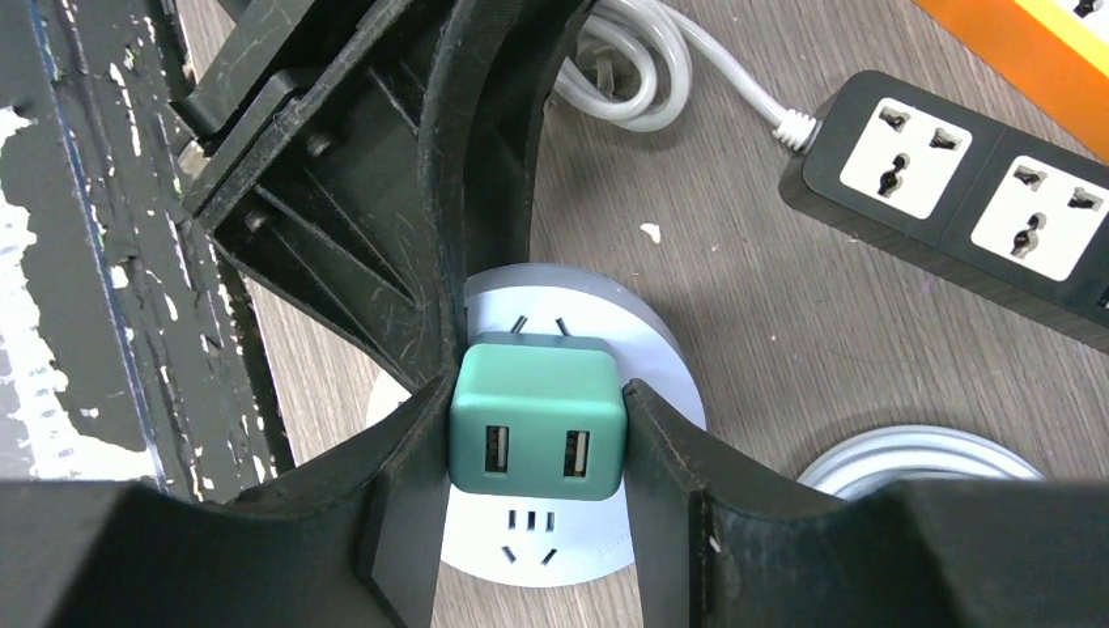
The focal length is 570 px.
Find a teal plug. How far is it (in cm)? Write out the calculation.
Location: (536, 406)
Edges: (450, 411), (626, 421)
Size in pixels = sqrt((626 - 450)^2 + (421 - 411)^2) = 176 px
Actual size ≈ 3.9 cm
Depth = focal length * actual size / size in pixels = 570 * 3.9 / 176 = 12.6 cm
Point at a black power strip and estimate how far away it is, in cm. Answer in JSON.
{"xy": [968, 196], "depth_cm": 19.7}
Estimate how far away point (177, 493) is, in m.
0.276
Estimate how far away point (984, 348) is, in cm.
22.4
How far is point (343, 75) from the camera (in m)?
0.113
